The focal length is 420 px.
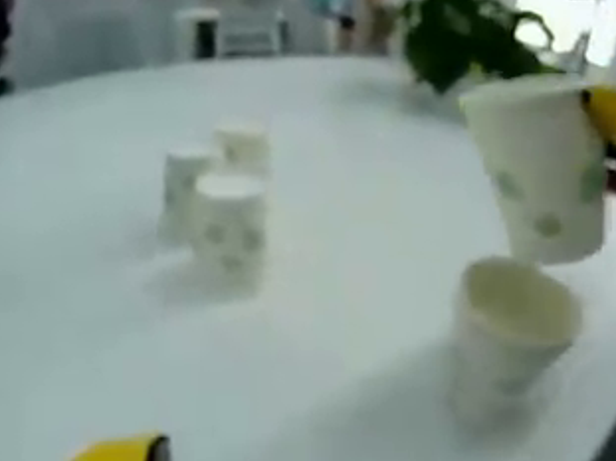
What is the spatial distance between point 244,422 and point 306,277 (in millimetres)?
146

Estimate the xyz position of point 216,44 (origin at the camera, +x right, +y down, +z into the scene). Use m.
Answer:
(-0.666, -1.268, 2.662)

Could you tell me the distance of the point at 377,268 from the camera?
368 millimetres

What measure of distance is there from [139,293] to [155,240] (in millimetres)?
75

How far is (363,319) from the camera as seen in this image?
312 millimetres

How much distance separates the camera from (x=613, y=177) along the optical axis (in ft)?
0.733

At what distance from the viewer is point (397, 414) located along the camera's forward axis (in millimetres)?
240

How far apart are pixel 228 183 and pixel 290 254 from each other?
0.326 feet

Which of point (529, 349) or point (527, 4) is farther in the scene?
point (527, 4)

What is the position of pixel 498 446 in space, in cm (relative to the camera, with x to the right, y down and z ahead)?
(11.4, 13.4, 21.7)

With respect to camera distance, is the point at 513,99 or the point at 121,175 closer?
the point at 513,99

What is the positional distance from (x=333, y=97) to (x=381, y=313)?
2.098 feet

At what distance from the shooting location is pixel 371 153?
60.2cm

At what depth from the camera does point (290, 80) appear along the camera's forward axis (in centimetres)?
98.2

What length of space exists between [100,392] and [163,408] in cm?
4.7

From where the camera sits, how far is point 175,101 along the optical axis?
765 millimetres

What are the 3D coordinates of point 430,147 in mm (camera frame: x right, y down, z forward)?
(197, -138, 658)

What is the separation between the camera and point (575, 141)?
0.147 m

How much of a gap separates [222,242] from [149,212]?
16.0cm

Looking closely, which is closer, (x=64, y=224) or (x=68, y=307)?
(x=68, y=307)

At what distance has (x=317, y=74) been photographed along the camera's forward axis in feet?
3.529

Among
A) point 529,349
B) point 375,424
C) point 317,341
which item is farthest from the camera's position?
point 317,341

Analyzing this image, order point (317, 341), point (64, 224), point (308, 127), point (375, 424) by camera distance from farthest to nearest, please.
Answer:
1. point (308, 127)
2. point (64, 224)
3. point (317, 341)
4. point (375, 424)
